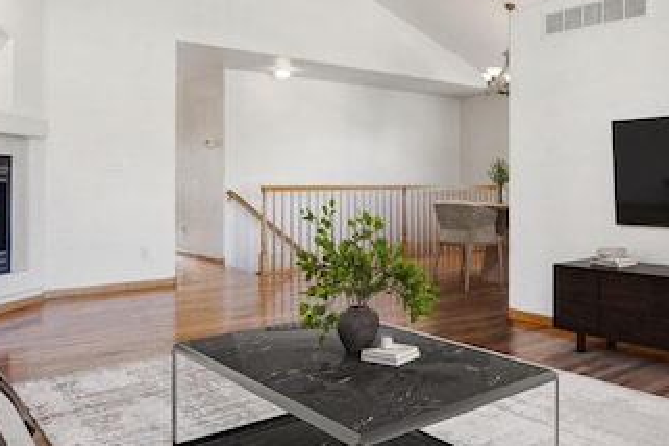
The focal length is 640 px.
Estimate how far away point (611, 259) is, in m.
4.20
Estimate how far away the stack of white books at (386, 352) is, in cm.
229.3
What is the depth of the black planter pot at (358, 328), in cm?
238.9
